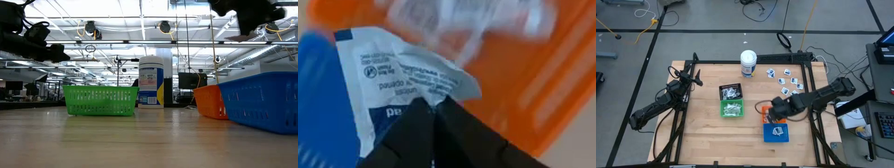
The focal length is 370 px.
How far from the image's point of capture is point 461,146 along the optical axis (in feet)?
0.249

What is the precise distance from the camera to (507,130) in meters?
0.231

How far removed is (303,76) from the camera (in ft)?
0.723

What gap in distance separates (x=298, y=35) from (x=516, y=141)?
0.163 m

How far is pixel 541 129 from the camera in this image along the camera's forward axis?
218 mm

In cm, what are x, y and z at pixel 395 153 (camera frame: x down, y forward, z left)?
(1.3, 7.0, 1.0)

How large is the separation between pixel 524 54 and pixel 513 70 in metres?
0.012

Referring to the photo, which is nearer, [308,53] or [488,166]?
[488,166]

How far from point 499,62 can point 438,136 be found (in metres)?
0.170

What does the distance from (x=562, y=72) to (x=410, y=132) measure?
0.166 metres

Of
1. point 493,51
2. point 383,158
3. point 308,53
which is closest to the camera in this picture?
point 383,158

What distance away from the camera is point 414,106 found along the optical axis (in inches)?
3.80

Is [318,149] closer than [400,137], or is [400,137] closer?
[400,137]

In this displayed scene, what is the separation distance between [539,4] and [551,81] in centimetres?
4.8

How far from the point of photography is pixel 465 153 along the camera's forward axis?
0.239 ft

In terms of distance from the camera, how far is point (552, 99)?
0.222 metres

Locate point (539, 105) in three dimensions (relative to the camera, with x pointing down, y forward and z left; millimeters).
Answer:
(12, 231, -54)

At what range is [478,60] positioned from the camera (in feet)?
0.825

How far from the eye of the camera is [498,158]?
7.1cm

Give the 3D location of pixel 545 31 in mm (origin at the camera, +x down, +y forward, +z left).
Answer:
(-33, 237, -61)

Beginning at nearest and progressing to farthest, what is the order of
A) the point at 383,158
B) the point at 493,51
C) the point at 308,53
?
the point at 383,158
the point at 308,53
the point at 493,51

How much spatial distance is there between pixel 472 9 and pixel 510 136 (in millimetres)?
78

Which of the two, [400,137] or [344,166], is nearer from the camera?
[400,137]
